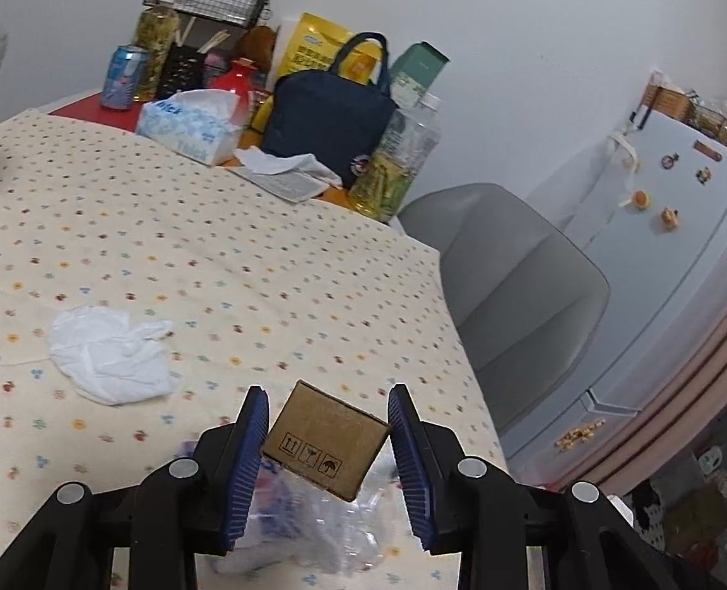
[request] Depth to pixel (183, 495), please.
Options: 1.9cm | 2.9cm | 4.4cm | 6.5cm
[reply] 6.5cm
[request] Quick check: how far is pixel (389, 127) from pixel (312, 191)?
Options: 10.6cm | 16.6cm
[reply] 16.6cm
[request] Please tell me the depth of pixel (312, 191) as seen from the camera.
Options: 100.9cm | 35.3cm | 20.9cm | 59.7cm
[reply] 59.7cm
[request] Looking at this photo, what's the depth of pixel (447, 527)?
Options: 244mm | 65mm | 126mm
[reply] 65mm
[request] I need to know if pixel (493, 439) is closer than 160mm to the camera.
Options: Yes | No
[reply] No
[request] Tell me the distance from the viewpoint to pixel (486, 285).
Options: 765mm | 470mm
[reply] 765mm
